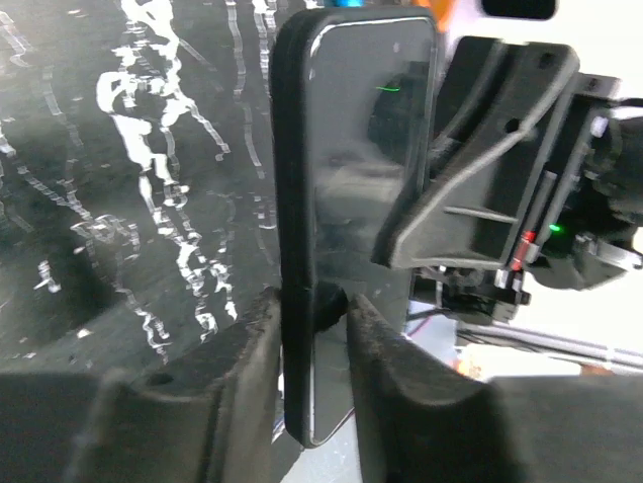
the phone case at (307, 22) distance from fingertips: 9 cm
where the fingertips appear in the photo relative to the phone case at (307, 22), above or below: below
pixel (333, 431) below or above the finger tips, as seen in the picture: below
